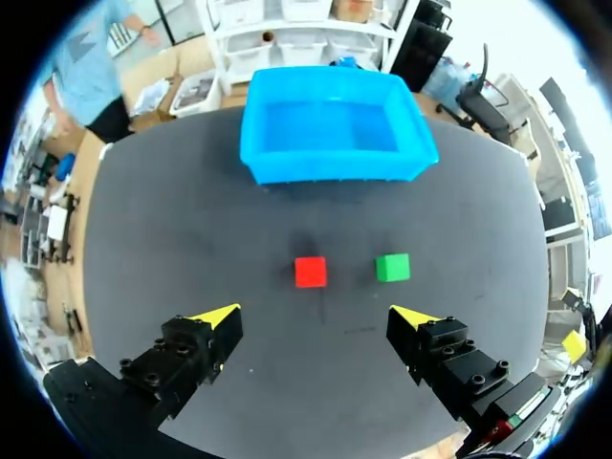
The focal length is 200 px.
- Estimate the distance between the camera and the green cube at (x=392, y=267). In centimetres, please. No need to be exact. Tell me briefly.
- It's about 22 cm away.
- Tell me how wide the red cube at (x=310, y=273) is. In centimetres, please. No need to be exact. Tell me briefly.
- The red cube at (x=310, y=273): about 3 cm.
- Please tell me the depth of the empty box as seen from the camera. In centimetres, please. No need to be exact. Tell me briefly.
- I'd say 28 cm.
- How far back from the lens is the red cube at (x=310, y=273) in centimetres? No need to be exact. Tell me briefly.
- Close to 21 cm.
